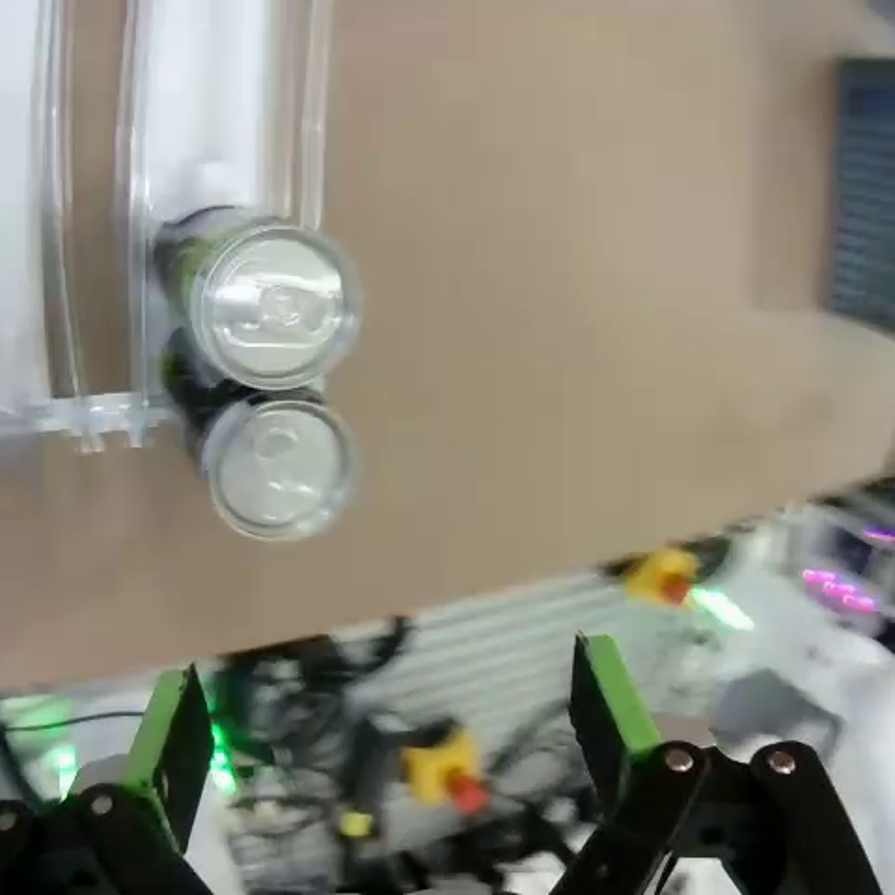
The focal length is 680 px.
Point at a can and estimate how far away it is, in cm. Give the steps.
Pixel: (265, 293)
Edges: (191, 332), (334, 248)
Size in pixels = sqrt((334 - 191)^2 + (332 - 248)^2) = 166 px
Real size: about 5.4 cm
Depth = focal length * real size / size in pixels = 680 * 5.4 / 166 = 22.1 cm
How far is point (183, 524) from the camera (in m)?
0.392
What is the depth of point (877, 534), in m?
2.076
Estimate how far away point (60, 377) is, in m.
0.327
